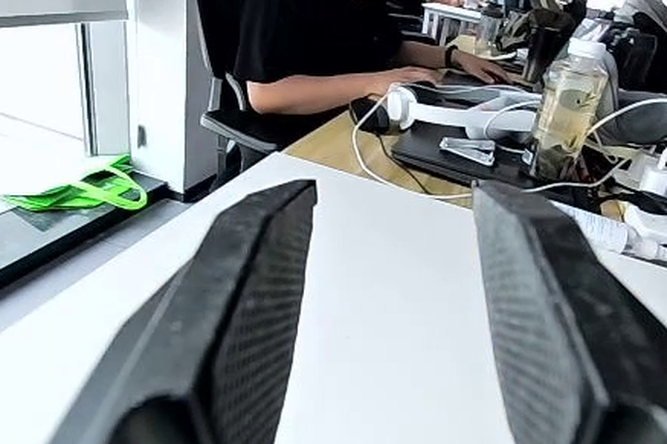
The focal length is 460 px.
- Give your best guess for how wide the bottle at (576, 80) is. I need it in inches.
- 3 inches
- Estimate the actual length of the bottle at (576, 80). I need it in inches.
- 7 inches
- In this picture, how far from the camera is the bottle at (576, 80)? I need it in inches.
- 22 inches
